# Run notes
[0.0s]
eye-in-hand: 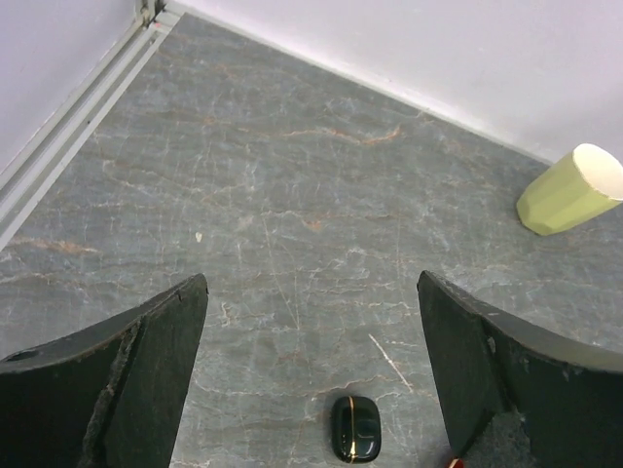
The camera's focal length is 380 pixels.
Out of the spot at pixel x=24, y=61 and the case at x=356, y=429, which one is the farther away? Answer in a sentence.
It's the spot at pixel x=24, y=61.
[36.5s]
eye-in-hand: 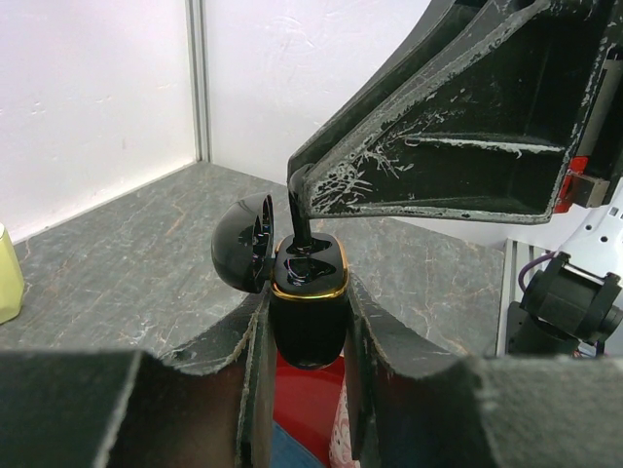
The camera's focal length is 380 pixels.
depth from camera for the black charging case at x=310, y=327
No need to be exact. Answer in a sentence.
It's 4 in away.
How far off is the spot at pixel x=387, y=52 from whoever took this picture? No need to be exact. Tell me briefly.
Approximately 27 in.
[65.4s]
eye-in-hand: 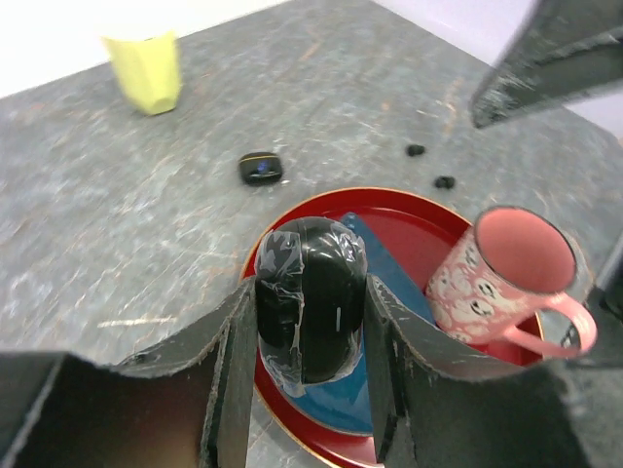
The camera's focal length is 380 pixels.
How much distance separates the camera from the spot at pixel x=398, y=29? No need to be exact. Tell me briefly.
29 in or so.
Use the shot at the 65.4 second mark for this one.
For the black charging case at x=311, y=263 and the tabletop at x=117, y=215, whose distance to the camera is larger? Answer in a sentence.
The tabletop sits farther back.
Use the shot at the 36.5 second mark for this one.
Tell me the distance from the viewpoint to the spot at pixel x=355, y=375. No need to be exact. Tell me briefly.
Roughly 4 in.
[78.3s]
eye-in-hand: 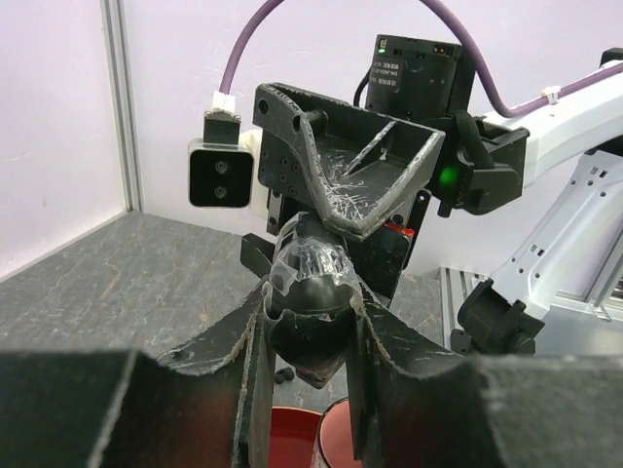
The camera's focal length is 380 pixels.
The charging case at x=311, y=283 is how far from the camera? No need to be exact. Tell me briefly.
Close to 4 in.
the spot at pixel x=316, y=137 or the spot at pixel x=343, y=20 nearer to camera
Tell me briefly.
Should be the spot at pixel x=316, y=137.
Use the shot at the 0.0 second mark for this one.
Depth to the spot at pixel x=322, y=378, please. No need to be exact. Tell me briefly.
Maybe 14 in.
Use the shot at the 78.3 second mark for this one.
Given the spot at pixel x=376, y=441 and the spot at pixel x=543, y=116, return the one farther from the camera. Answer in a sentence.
My answer is the spot at pixel x=543, y=116.
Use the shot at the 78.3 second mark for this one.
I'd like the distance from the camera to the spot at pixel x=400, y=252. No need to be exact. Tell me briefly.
Around 8 in.
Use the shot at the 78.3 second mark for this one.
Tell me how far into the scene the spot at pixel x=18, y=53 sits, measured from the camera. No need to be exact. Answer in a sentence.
The spot at pixel x=18, y=53 sits about 23 in away.
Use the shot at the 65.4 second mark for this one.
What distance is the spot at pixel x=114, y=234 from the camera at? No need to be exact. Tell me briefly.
Somewhere near 16 in.
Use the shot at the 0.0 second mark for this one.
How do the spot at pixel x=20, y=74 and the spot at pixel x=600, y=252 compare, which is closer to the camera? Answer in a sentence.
The closer one is the spot at pixel x=20, y=74.
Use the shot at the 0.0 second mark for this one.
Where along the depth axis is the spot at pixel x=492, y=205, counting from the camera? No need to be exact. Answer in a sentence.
That's 21 in.
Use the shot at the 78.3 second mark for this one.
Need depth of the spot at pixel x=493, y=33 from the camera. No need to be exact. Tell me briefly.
Around 24 in.
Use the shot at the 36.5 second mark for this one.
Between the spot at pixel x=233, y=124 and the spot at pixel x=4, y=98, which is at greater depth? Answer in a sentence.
I'd go with the spot at pixel x=233, y=124.
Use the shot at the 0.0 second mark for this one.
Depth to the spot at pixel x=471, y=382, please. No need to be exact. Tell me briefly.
4 in or so.
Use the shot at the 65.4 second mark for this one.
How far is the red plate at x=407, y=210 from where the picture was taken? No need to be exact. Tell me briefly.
Depth: 18 in.
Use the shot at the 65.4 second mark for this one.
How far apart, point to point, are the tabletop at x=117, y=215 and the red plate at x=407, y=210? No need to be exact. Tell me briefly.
Estimated: 13 in.
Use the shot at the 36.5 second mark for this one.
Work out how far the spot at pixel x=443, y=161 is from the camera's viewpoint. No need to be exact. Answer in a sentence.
It's roughly 5 in from the lens.
